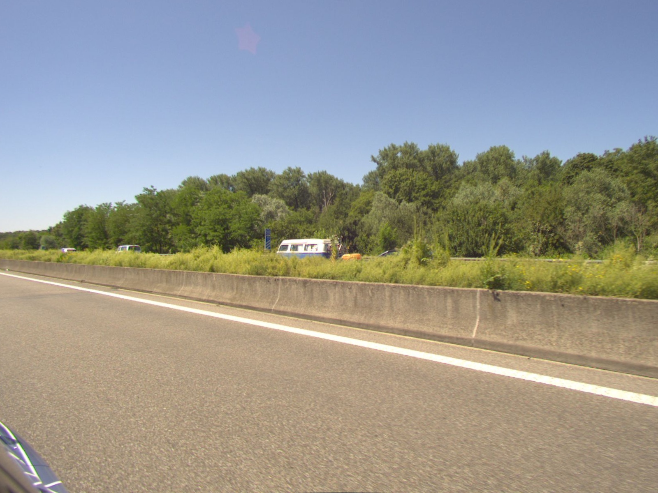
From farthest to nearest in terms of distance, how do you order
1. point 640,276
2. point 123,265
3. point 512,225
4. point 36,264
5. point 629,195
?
point 629,195 > point 512,225 > point 36,264 > point 123,265 > point 640,276

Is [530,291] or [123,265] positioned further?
[123,265]

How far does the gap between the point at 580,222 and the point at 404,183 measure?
40.6 meters

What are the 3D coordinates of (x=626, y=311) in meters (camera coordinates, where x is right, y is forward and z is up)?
(3.83, 5.14, -0.81)

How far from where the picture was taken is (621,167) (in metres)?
57.0

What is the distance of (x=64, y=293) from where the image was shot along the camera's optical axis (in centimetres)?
1463

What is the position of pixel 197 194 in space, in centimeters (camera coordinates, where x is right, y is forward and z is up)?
(-2227, 7048, 848)

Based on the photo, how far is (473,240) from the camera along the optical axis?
95.5ft

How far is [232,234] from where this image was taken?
5618 cm

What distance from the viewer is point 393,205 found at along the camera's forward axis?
72165 millimetres

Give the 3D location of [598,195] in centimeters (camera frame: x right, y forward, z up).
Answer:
(2556, 3792, 467)

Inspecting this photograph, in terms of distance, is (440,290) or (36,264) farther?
(36,264)

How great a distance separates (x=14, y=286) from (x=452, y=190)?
71793 mm

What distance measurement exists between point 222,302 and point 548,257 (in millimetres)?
8212

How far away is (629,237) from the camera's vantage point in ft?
124

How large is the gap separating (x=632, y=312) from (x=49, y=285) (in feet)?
66.4

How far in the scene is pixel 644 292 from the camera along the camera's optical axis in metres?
5.15

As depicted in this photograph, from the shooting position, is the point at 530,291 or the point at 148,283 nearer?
the point at 530,291

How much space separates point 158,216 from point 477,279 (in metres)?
72.2

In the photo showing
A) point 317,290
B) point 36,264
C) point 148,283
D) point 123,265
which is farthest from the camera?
point 36,264

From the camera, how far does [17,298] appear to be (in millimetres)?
12982

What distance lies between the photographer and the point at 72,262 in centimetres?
2235

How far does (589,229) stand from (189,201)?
58238mm
